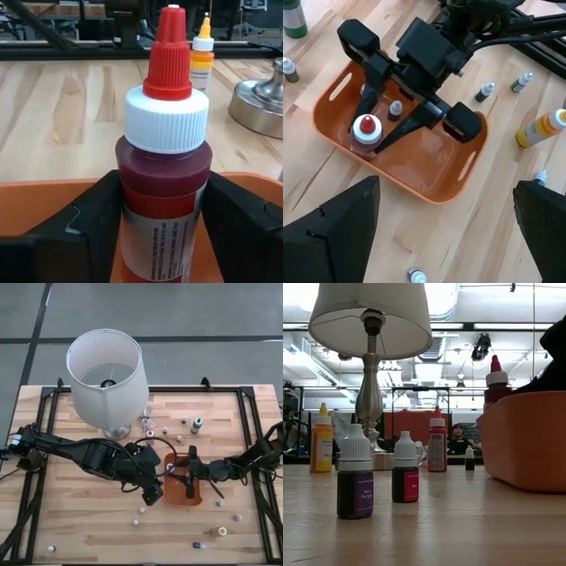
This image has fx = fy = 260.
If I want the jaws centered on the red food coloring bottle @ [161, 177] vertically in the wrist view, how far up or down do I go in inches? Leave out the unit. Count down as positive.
-0.7
